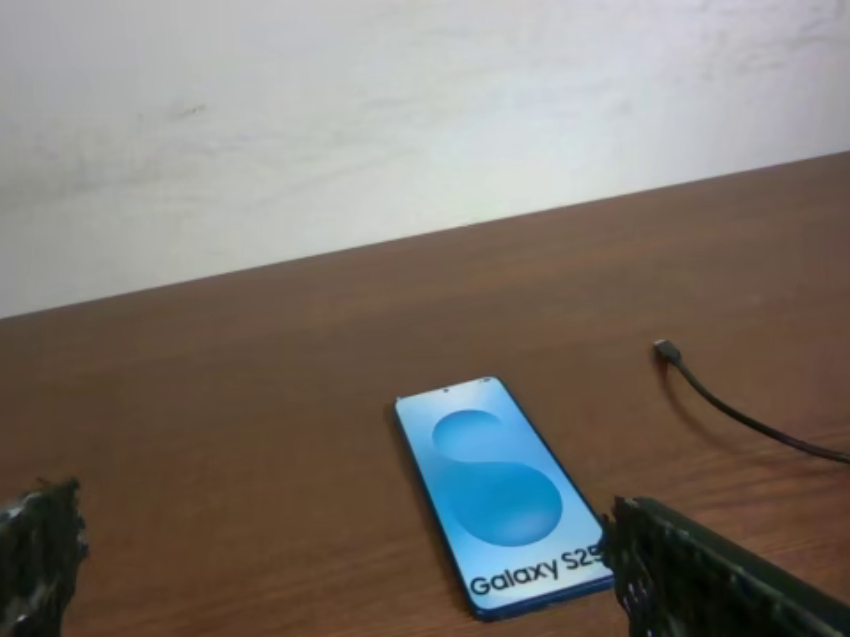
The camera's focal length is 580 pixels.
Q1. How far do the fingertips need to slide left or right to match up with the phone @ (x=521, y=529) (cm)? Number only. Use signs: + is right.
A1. 8.3

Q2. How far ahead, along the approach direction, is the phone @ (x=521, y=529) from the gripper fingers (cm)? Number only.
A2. 13.8

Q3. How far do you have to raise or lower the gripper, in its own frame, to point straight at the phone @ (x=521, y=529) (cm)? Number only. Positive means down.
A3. 14.5

